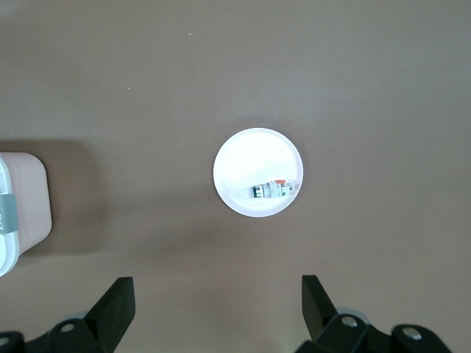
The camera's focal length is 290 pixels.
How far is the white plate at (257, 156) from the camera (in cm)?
60.0
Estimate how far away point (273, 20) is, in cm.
56.3
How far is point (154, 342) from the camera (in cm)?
65.9
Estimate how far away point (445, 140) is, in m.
0.59
